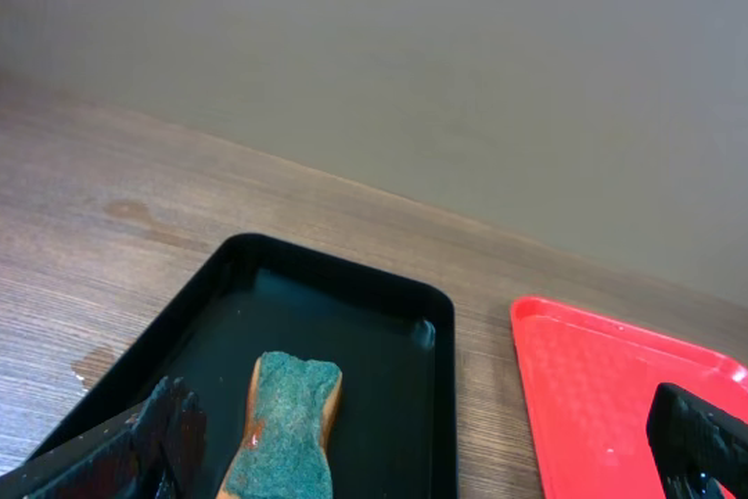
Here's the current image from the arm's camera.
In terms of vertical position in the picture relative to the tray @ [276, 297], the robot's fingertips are further down.
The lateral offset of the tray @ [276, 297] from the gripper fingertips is 120mm to the left.
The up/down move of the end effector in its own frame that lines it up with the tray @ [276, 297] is 119mm down.
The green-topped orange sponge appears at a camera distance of 219mm.
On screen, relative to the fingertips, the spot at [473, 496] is lower.
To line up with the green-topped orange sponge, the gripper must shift left.
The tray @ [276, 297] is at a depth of 359mm.
